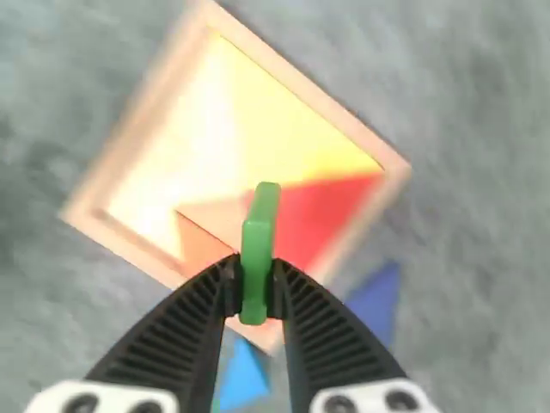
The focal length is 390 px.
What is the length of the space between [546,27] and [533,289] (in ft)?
0.452

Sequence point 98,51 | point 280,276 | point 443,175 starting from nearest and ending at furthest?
1. point 280,276
2. point 98,51
3. point 443,175

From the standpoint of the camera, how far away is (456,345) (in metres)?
0.221

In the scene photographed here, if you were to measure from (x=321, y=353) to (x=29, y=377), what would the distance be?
0.613 ft

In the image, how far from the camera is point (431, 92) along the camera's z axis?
193 mm

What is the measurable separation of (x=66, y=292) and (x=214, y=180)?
94 mm

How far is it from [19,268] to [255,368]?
0.420 feet

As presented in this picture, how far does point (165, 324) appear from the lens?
0.312 feet

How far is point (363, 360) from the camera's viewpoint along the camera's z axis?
86mm

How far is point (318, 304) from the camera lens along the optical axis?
4.11 inches

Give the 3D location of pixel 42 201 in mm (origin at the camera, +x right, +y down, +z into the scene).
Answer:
(-110, 0, 188)

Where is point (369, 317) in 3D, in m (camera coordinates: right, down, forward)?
(0.053, 0.062, 0.212)

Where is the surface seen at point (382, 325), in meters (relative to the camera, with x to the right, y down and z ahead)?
(0.061, 0.068, 0.215)

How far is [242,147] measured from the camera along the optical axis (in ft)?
0.613

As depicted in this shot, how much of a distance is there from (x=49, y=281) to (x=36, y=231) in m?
0.026

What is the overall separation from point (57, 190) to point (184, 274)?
73 mm

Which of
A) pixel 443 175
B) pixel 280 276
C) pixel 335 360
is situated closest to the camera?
pixel 335 360

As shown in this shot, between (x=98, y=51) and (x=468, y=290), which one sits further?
(x=468, y=290)

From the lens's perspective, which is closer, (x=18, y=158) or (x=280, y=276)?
(x=280, y=276)

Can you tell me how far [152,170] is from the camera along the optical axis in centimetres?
18.9

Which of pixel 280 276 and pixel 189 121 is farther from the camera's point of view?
pixel 189 121

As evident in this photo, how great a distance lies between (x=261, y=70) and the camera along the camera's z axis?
7.05 inches

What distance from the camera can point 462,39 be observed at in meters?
0.189
